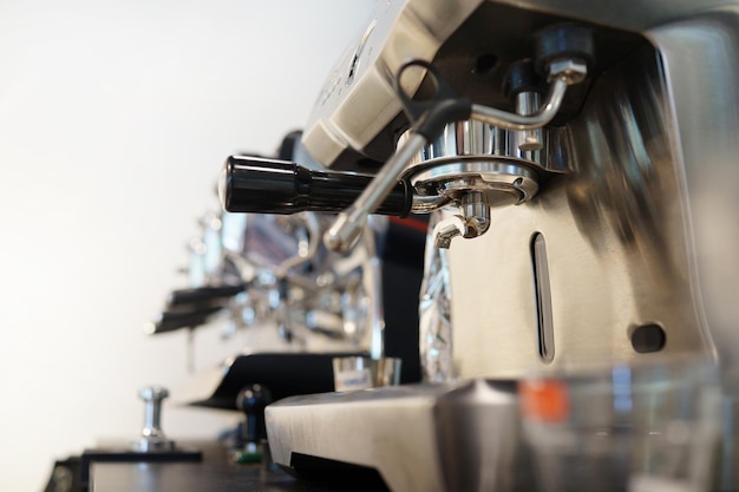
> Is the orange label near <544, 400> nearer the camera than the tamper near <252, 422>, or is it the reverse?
orange label
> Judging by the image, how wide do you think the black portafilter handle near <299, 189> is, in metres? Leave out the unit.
0.031
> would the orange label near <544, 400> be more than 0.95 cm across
Yep
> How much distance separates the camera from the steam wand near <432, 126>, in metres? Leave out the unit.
0.674
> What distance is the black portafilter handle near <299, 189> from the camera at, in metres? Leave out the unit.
0.797
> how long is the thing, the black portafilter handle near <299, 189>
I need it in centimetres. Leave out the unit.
12.6
